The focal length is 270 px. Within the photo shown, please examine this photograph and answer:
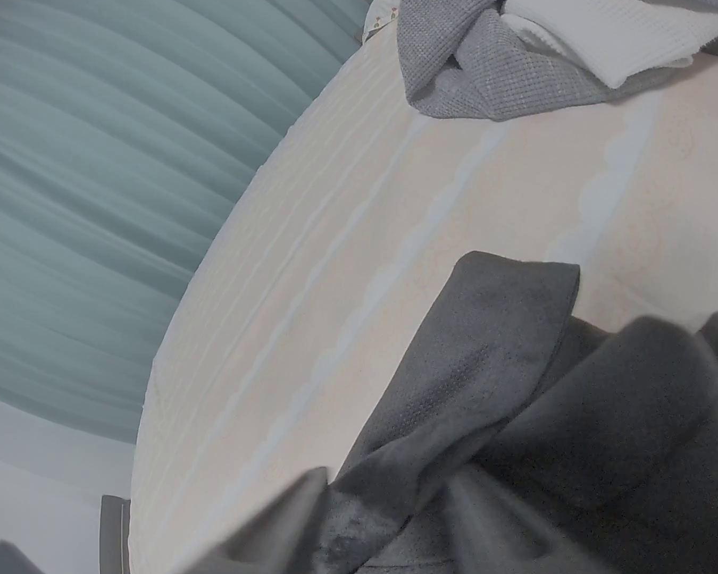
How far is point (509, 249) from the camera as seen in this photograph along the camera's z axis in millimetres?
104

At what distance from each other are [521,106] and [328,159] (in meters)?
0.260

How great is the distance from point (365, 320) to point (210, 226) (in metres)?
1.283

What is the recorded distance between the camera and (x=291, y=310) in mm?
218

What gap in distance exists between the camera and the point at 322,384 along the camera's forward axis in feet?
0.493

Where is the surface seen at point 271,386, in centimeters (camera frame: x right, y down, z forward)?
(-6.6, 7.2, 19.1)

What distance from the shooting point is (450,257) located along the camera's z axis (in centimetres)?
12.6

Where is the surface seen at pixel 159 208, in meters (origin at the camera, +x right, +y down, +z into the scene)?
(-0.876, -0.369, 1.066)

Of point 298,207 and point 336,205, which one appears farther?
point 298,207

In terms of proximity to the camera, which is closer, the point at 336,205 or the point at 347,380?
the point at 347,380

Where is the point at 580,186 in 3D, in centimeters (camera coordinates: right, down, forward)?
(9.0, -4.4, 9.1)

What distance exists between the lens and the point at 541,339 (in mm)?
86

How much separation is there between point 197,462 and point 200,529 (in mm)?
76

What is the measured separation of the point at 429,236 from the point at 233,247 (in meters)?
0.520

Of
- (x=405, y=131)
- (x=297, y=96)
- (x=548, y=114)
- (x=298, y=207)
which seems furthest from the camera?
(x=297, y=96)

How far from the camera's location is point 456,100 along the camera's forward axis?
16.1cm

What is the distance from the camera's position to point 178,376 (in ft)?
1.569

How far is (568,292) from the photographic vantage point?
0.250 feet

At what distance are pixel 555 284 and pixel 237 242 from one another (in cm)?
57.6

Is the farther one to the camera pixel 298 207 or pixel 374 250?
pixel 298 207

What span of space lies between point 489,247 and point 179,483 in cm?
42.8

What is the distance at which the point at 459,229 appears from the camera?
0.129m

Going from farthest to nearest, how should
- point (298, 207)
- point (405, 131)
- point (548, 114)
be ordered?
point (298, 207)
point (405, 131)
point (548, 114)
